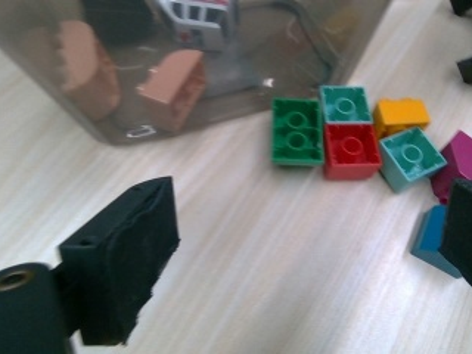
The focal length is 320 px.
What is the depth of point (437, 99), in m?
0.258
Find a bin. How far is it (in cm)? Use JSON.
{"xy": [102, 28], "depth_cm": 13.1}
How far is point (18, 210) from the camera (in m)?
0.193
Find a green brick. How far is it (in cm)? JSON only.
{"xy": [298, 132], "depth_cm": 20.9}
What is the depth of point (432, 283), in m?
0.191
